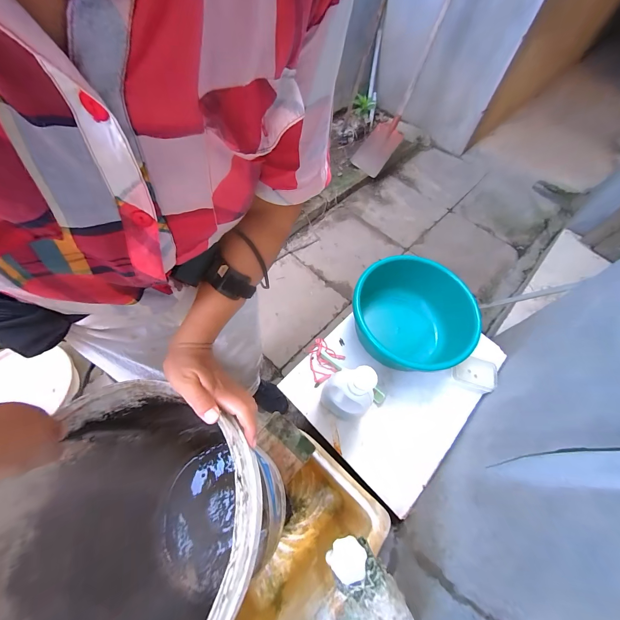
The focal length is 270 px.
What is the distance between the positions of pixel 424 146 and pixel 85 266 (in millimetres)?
2416

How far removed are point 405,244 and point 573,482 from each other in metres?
1.325

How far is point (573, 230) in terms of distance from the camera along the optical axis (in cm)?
165.6

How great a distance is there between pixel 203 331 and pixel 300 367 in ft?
1.590

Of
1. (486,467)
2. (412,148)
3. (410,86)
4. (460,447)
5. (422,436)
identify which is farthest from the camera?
(412,148)

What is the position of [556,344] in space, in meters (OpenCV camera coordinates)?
(0.616, 0.085, 0.680)

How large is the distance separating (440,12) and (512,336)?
1.650 metres

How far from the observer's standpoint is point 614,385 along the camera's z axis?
1.459ft

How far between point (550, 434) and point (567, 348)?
260 mm

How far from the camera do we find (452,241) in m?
1.599

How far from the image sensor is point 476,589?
36.1cm

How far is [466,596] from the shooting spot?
0.365m

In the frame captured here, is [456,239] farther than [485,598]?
Yes

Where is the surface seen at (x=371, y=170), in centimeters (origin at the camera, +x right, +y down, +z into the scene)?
(38.7, -87.8, 171.5)

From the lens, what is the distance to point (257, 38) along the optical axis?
0.522 ft

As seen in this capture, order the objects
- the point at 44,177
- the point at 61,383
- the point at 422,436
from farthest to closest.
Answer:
the point at 61,383 > the point at 422,436 > the point at 44,177

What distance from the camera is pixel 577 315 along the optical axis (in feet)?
2.131

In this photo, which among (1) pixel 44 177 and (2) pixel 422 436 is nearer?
(1) pixel 44 177

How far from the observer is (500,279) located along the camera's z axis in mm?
1450

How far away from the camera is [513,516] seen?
400 millimetres

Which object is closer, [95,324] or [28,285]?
[28,285]

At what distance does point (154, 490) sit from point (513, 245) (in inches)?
77.37

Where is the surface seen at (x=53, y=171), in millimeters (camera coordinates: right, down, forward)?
(-138, -74, 146)
